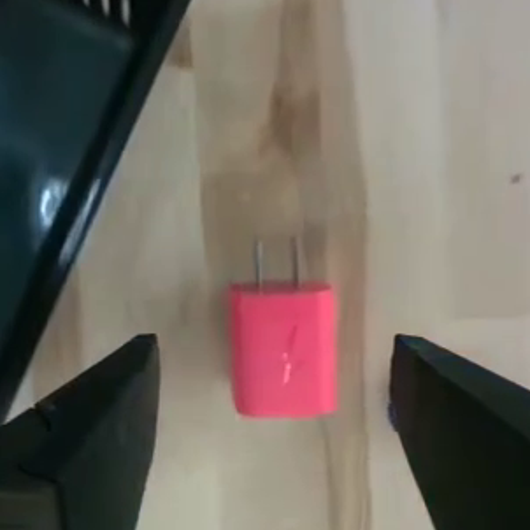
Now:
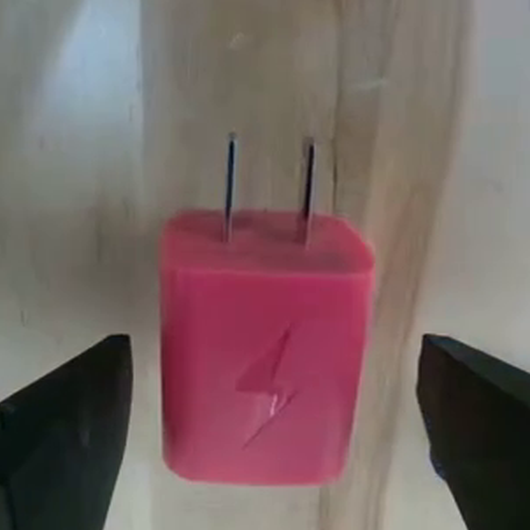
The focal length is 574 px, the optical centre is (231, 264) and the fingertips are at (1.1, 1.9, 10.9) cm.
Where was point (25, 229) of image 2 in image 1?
[142, 311]
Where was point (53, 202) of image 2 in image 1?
[158, 293]
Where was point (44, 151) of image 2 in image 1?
[152, 268]
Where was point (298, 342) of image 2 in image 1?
[301, 332]
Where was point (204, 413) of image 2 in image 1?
[256, 379]
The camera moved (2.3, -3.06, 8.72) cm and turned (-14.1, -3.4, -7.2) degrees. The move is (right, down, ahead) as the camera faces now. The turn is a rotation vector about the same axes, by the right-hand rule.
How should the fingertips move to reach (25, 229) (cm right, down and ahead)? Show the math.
Match in image 1: (142, 311)
Lens distortion: small
With the camera's turn undone = (142, 311) rotated by (14.1, 3.4, 7.2) degrees = (180, 160)
Parallax in x = 180 - 25 = 155 px
Pixels from centre = 180 - 231 = -51 px
Depth = (focal length · move right - pixels from centre · move ahead) / parallax = (574 · 2.3 - (-51) · 8.72) / 155 = (1320.2 - (-444.72)) / 155 = 1764.92 / 155 = 11.4 cm
Right of the camera = (x - centre x) · depth / focal length = (25 - 231) · 11.4 / 574 = -4.1 cm
Down from the camera = (y - centre y) · depth / focal length = (229 - 264) · 11.4 / 574 = -0.7 cm
Offset = (right, down, depth) - fingertips = (-4.1, -0.7, 11.4) - (1.1, 1.9, 10.9) = (-5.2, -2.6, 0.5) cm
Would closing now pinch that exact spot? no
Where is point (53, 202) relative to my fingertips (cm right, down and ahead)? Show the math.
Match in image 1: (158, 293)
Lens distortion: small
With the camera's turn undone = (158, 293) rotated by (14.1, 3.4, 7.2) degrees = (197, 143)
Parallax in x = 197 - 53 = 144 px
Pixels from centre = 197 - 231 = -34 px
Depth = (focal length · move right - pixels from centre · move ahead) / parallax = (574 · 2.3 - (-34) · 8.72) / 144 = (1320.2 - (-296.48)) / 144 = 1616.68 / 144 = 11.2 cm
Right of the camera = (x - centre x) · depth / focal length = (53 - 231) · 11.2 / 574 = -3.5 cm
Down from the camera = (y - centre y) · depth / focal length = (202 - 264) · 11.2 / 574 = -1.2 cm
Offset = (right, down, depth) - fingertips = (-3.5, -1.2, 11.2) - (1.1, 1.9, 10.9) = (-4.6, -3.1, 0.3) cm
Would closing now pinch that exact spot? no
